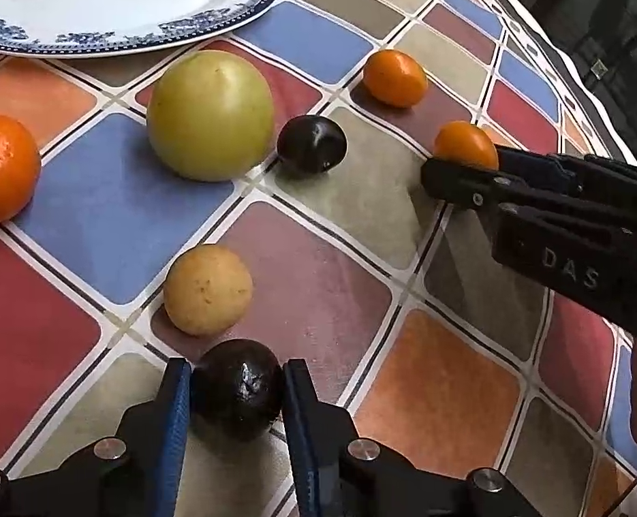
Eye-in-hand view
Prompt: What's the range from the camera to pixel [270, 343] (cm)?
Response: 13.8

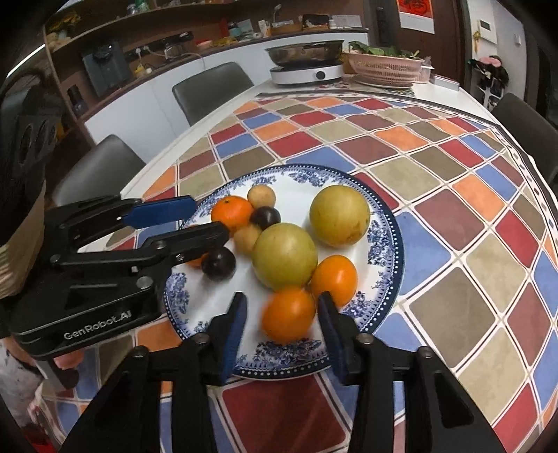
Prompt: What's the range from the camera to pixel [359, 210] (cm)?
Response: 14.6

